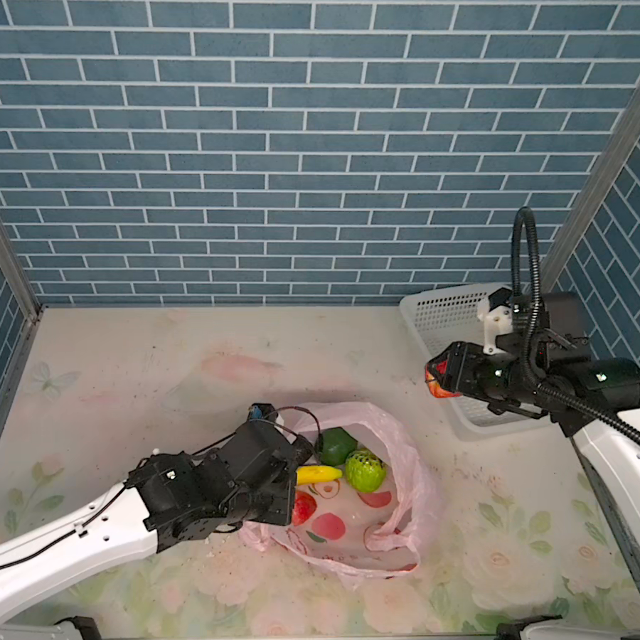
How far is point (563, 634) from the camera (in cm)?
58.5
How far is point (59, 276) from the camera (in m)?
1.217
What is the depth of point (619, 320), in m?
0.979
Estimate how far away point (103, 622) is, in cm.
80.5
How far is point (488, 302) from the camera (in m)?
0.700
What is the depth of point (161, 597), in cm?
82.7
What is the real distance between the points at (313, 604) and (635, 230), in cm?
85.9
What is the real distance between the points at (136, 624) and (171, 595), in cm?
6.4
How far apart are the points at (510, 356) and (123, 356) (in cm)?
80.2
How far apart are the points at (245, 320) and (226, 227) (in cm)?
23.0
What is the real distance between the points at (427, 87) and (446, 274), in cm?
43.6
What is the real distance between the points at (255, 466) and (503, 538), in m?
0.580
